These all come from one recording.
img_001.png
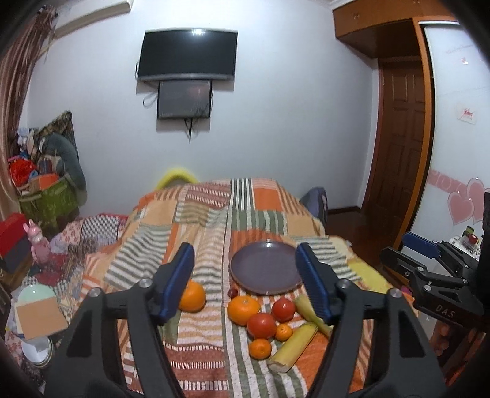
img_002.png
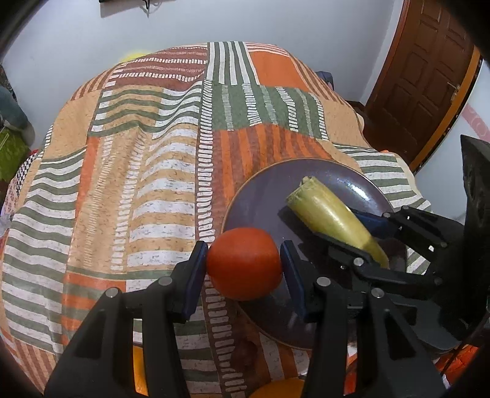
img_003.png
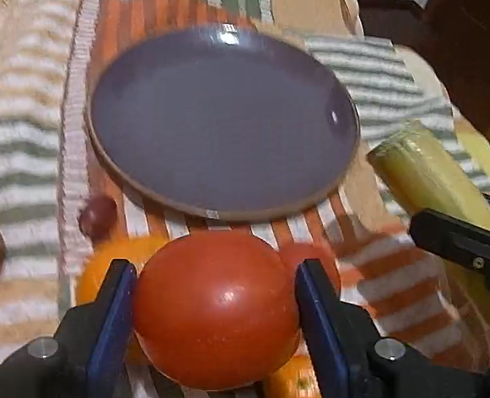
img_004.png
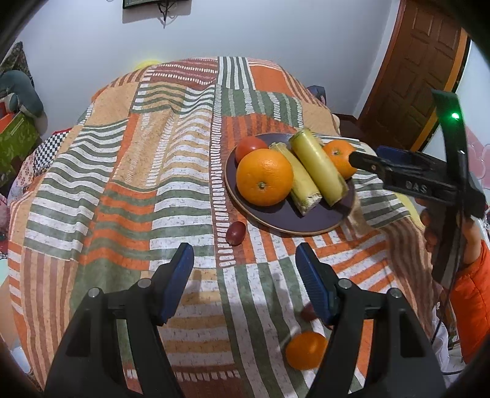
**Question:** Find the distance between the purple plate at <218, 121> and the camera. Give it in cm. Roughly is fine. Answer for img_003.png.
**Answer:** 29

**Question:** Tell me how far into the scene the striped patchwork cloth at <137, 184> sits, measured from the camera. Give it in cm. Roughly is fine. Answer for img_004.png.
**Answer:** 23

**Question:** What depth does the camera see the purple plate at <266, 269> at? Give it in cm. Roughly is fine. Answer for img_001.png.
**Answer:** 45

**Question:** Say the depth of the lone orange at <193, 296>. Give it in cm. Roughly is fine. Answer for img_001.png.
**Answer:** 32

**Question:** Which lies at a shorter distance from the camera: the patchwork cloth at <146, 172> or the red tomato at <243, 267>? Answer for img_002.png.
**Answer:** red tomato

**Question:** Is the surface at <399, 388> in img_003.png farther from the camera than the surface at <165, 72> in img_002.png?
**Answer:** no

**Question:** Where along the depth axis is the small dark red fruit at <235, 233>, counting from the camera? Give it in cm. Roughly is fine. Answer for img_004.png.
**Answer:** 20

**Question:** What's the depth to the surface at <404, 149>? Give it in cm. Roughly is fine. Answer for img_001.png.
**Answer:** 142

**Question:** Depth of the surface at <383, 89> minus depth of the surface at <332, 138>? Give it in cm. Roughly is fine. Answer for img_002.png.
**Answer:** 99

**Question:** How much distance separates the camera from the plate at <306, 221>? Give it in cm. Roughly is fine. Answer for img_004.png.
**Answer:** 23

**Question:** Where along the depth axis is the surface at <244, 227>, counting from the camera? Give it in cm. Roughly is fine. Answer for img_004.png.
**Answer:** 20

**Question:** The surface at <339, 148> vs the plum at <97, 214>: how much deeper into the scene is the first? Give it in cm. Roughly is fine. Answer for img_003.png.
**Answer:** 6

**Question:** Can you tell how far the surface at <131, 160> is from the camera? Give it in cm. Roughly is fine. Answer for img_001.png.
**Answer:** 127

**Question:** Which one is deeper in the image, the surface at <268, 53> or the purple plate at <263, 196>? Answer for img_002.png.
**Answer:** surface at <268, 53>

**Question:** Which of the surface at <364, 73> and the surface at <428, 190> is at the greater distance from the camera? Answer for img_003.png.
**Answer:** surface at <364, 73>

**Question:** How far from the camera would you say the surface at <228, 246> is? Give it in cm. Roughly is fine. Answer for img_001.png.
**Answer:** 53

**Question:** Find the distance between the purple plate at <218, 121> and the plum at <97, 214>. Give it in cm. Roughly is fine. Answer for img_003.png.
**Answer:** 11

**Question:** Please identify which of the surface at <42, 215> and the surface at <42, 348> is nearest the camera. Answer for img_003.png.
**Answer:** surface at <42, 348>

